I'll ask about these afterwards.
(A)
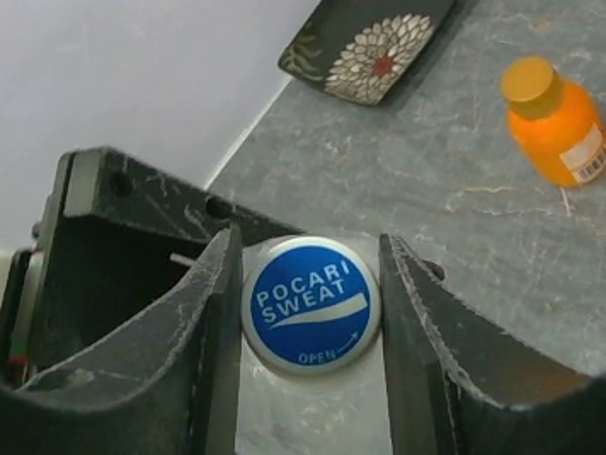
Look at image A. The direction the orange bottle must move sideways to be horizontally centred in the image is left.
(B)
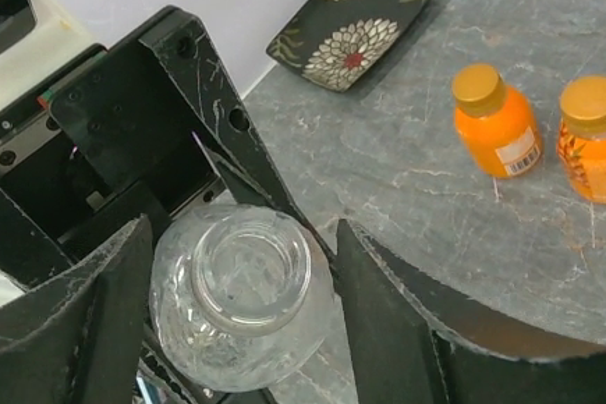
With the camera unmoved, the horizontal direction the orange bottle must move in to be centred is left.
